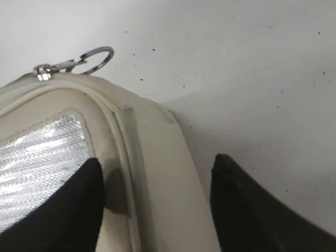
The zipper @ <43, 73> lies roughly 2.7 inches from the fingertips.
